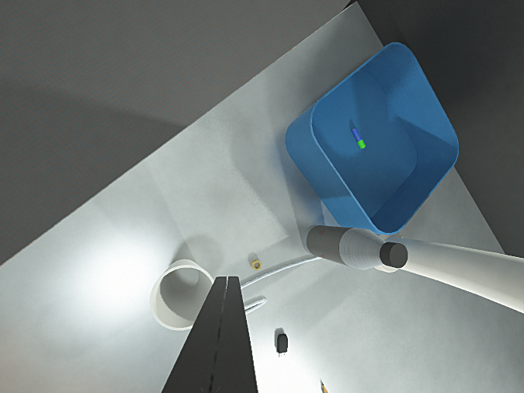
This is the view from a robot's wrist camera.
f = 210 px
Question: Hey, is the bottle within 100 mm of your fingertips right now?
Answer: No.

Question: For the fingers to point straight at the plug, how much horizontal and vertical travel is needed?
Answer: 79 mm right, 258 mm down.

Question: Distance of the battery from the gripper fingertips?
Answer: Roughly 429 mm.

Question: Horizontal alignment with point (57, 324) requires moving which way, left or right?
Answer: Left.

Question: Tell me which way, left or right, the TCP should go for the cup.
Answer: Left.

Question: How far apart sideways are the gripper tips and the nut, and in what direction?
Answer: 38 mm right.

